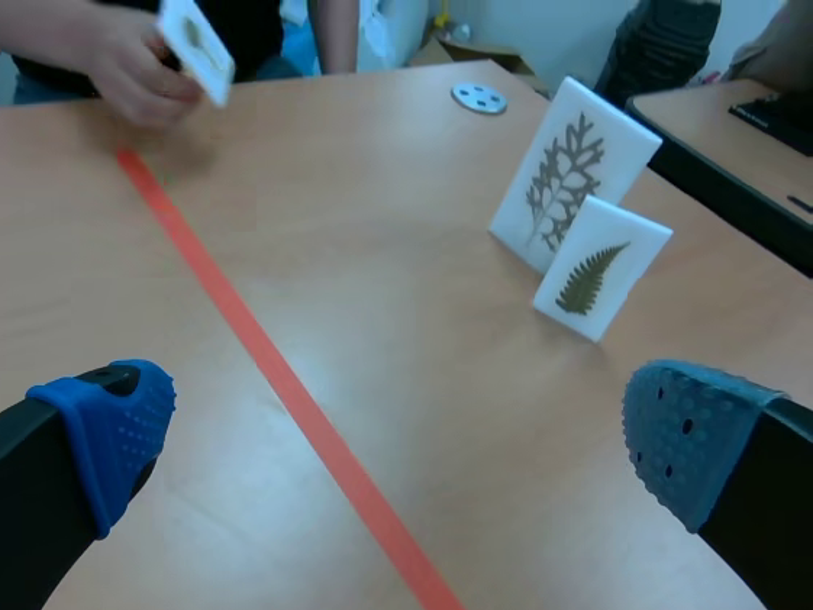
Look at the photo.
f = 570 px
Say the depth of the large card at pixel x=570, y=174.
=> 18.3 inches
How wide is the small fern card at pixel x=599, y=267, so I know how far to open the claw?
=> 2.4 inches
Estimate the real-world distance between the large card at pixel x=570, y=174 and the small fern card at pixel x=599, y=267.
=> 3.3 inches
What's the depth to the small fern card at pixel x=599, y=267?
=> 17.4 inches
